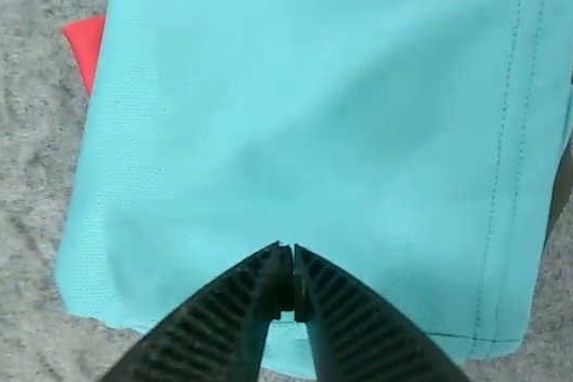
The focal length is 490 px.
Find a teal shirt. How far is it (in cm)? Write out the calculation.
Location: (306, 103)
Endpoints: (85, 126), (555, 175)
Span in pixels = √((555 − 85)² + (175 − 126)²) = 473 px
Actual span ≈ 16.1 cm
Depth = focal length × actual span / span in pixels = 490 × 16.1 / 473 = 16.7 cm
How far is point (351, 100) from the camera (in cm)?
16.6
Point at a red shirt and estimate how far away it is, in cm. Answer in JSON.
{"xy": [80, 33], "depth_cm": 21.9}
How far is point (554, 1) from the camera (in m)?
0.154
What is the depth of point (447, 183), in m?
0.163
